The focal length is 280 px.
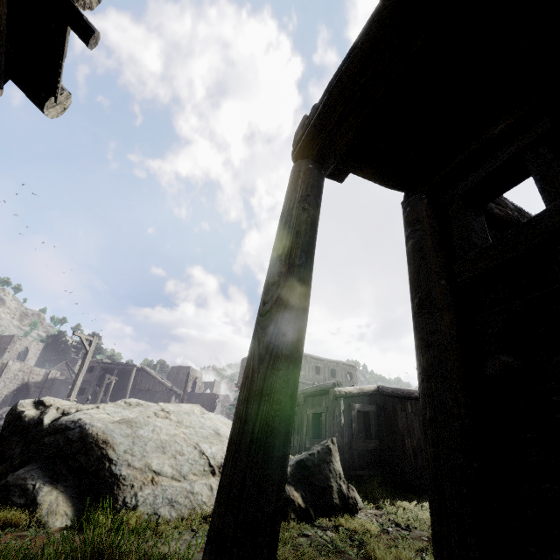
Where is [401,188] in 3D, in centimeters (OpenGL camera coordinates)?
(196, 148, -454)

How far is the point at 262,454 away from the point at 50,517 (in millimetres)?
5041

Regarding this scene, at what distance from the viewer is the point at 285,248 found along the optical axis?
2684mm

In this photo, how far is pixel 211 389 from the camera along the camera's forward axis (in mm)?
69375

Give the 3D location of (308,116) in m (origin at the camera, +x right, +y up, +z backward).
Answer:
(0.36, 2.06, -3.54)

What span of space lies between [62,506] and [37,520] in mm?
326

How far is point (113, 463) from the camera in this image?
521 cm

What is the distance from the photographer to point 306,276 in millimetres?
2604

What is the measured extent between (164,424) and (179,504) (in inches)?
77.7

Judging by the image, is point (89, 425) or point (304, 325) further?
point (89, 425)

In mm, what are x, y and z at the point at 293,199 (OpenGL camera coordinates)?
(144, 852, -2980)

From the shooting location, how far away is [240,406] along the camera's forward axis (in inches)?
81.9

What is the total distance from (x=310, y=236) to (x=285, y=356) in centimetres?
122

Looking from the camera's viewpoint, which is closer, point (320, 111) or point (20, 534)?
point (320, 111)

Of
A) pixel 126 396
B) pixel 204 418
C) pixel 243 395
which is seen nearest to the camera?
pixel 243 395

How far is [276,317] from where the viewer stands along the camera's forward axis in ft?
7.68

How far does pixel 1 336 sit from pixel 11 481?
7132cm

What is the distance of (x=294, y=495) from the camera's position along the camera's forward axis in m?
5.50

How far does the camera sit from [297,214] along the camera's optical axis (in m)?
2.87

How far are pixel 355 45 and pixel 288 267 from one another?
208 cm

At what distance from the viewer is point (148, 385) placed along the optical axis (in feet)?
128

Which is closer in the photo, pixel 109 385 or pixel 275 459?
pixel 275 459

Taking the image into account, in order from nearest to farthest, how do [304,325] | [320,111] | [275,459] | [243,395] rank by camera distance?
[275,459], [243,395], [304,325], [320,111]
